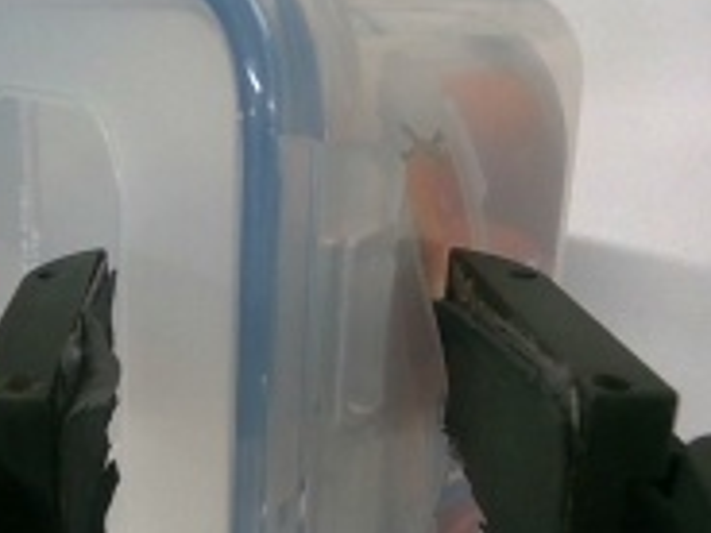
Find the distance between point 284,171 and the camera. Tell me briefly. Looking through the camera, point 284,171 is about 3 inches away.
For this image, determine the depth of point 701,364. Tell me briefly. Relative to the camera, point 701,364 sits at a depth of 7 inches.
At what distance from the camera does point 419,361 appear? Tell me briefly. Point 419,361 sits 4 inches from the camera.
Which sits in front relative to the camera, point 666,357 or point 303,21? Tell me briefly. Between point 666,357 and point 303,21, the one closer to the camera is point 303,21.
distance camera point 539,515
Tell me briefly. From the lens, point 539,515 is about 3 inches away.
At what distance from the camera does point 473,337 appear? Tell me briefly. The camera sees point 473,337 at a depth of 4 inches.
